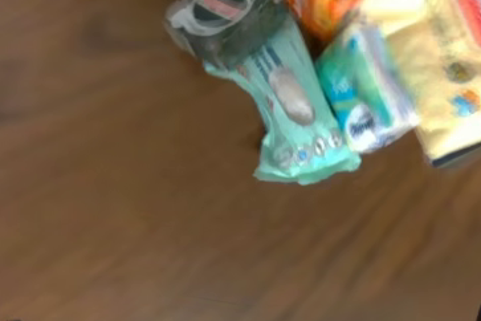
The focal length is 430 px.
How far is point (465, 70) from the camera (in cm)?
25.7
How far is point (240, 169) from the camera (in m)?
0.314
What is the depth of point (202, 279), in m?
0.309
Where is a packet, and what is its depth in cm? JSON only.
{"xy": [357, 69], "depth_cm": 26.1}
